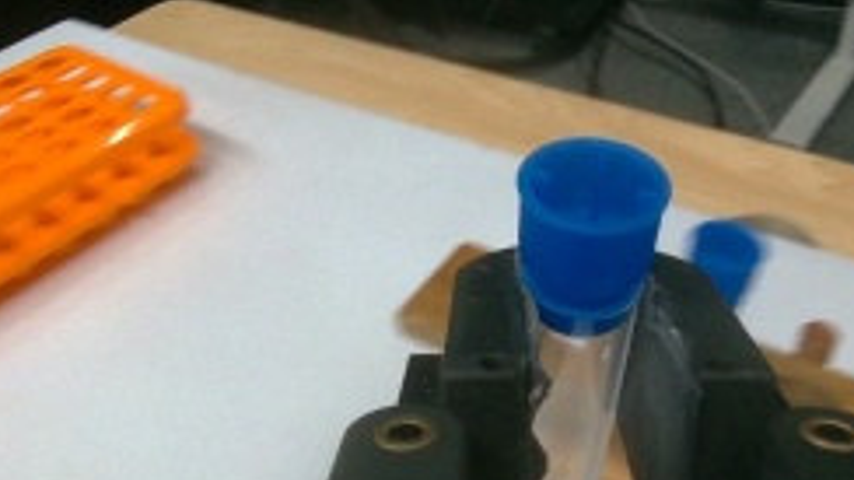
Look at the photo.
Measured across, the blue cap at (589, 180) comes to 1.3 centimeters.
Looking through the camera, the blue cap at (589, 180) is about 7.4 centimeters away.
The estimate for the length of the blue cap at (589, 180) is 1.9 centimeters.
